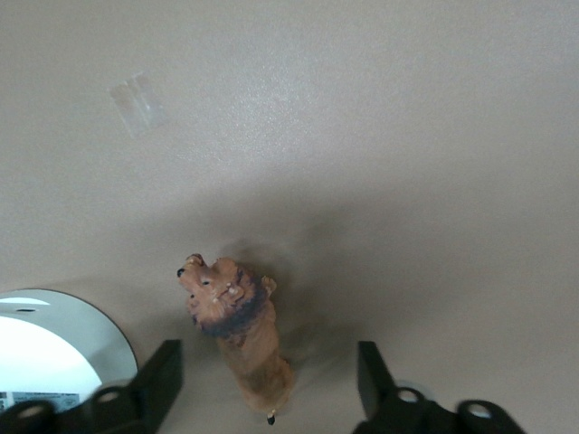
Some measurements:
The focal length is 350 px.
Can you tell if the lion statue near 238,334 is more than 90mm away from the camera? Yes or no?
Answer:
Yes.
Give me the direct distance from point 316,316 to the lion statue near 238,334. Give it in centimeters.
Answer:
7.9cm.
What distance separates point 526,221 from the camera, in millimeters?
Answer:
216mm.
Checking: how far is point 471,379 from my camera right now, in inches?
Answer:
9.1in.
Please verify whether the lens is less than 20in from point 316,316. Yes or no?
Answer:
Yes.
